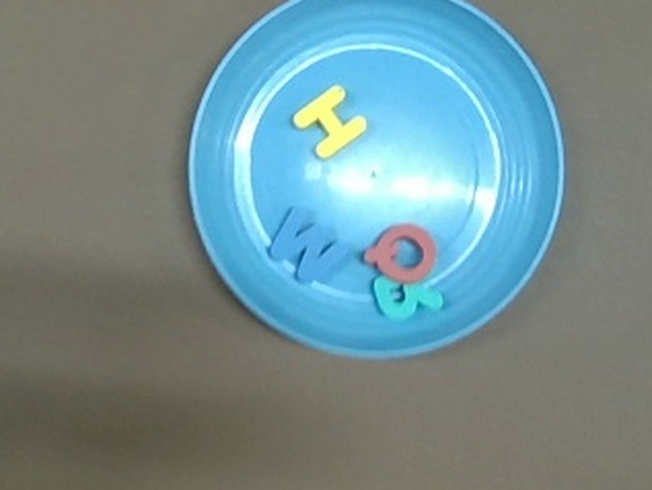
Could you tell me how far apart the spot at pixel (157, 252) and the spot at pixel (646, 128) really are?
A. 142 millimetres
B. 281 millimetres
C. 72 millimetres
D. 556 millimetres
B
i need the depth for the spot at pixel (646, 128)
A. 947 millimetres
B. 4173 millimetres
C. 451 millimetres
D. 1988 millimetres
C
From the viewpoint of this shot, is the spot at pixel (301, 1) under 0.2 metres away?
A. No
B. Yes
A
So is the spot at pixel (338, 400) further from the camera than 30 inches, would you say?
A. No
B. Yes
A
